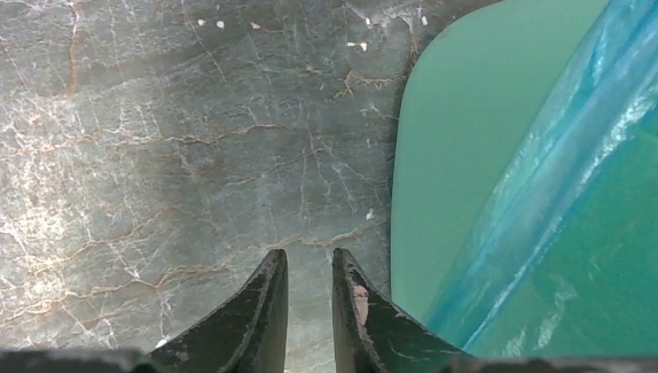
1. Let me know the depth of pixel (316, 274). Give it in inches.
9 inches.
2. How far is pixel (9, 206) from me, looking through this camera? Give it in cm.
18 centimetres.
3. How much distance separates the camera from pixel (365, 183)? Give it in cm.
23 centimetres.
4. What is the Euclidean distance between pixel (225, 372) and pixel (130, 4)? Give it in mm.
161 millimetres.
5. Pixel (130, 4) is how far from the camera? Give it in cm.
18 centimetres.
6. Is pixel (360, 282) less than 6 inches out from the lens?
Yes.
